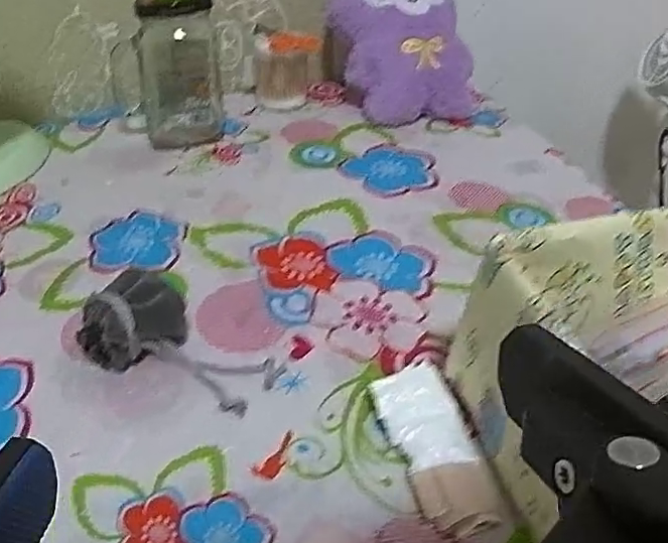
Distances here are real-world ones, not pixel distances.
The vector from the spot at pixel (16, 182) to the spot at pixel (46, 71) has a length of 0.172 metres.
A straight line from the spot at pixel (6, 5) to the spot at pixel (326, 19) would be 0.362 metres long.
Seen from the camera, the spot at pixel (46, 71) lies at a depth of 0.609 metres.
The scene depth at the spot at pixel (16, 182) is 0.514 metres.
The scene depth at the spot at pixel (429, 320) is 0.367 metres.
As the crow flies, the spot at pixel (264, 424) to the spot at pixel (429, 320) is 0.122 metres.
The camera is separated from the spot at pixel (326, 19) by 0.672 metres.
